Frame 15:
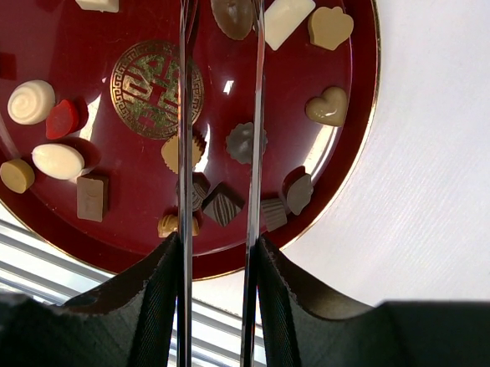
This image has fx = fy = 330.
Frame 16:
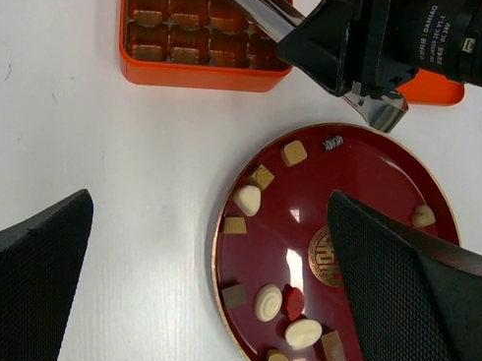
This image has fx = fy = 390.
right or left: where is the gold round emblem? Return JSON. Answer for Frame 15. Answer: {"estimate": "left"}
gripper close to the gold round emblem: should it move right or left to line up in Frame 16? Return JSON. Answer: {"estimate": "right"}
